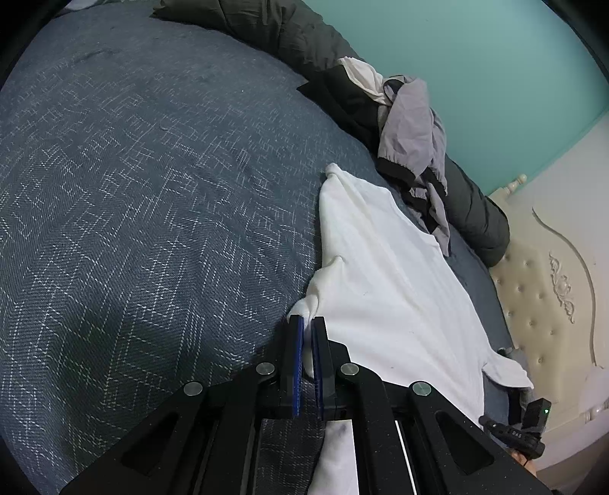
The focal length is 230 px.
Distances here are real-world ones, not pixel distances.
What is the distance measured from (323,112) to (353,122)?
77 millimetres

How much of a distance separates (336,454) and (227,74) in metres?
0.42

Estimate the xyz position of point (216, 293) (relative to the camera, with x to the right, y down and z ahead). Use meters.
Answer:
(-0.044, 0.016, 0.110)

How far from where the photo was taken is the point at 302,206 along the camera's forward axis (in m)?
0.20

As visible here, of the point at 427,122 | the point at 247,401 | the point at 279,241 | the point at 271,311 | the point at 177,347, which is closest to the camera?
the point at 247,401

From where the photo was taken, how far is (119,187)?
93 millimetres

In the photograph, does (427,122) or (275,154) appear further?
(427,122)

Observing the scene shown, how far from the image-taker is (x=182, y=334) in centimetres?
8.8

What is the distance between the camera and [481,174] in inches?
39.46

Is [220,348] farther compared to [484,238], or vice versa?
[484,238]

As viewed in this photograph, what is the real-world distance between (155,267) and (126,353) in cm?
4.2

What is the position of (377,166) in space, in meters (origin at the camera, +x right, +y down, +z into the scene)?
(0.150, -0.195, 0.447)

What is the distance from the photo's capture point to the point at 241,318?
113 millimetres

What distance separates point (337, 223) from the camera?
0.20 m

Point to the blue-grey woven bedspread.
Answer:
[152,198]

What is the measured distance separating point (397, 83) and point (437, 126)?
0.20 metres

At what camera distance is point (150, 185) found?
0.11 metres

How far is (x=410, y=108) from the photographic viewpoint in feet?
1.41
